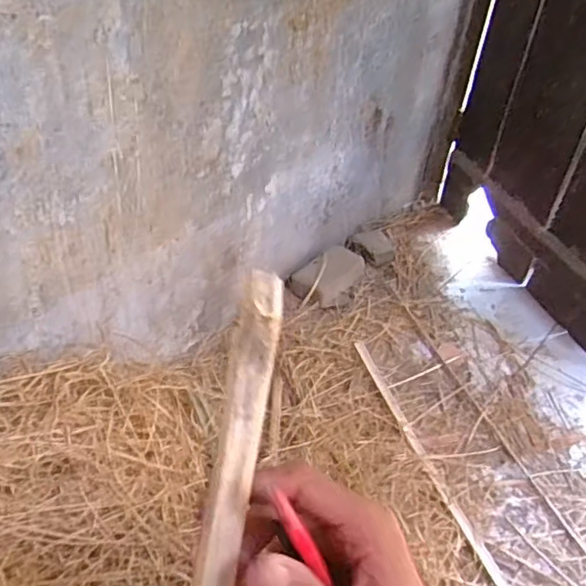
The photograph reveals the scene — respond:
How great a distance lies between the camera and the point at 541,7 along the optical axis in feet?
4.602

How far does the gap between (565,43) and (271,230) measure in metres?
0.796

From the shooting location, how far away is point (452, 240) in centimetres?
182.5

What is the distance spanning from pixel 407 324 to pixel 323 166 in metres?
0.435

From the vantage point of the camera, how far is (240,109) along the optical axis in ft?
3.624

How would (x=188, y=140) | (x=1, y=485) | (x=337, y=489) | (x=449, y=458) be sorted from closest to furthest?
(x=337, y=489), (x=1, y=485), (x=188, y=140), (x=449, y=458)

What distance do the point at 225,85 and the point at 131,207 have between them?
27.3 centimetres

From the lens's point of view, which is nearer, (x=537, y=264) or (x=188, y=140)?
(x=188, y=140)

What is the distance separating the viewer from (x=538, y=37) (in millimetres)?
1421

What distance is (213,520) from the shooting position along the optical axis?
0.874ft

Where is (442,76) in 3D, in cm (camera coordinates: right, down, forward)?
(41.1, -59.6, 163.1)

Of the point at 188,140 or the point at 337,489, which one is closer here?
the point at 337,489

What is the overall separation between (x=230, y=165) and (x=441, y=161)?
0.910 metres

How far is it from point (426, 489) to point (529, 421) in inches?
13.94

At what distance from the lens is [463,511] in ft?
3.489

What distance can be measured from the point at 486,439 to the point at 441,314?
14.94 inches

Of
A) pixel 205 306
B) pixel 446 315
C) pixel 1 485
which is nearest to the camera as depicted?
pixel 1 485

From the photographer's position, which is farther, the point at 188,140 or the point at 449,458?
the point at 449,458

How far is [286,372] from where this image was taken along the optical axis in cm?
126.4

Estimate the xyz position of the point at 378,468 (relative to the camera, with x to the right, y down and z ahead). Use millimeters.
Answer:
(158, 322, 1087)

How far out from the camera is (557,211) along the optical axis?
1.462 meters

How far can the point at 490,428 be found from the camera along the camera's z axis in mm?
1240

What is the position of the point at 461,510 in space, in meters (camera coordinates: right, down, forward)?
(0.302, 0.391, 1.062)
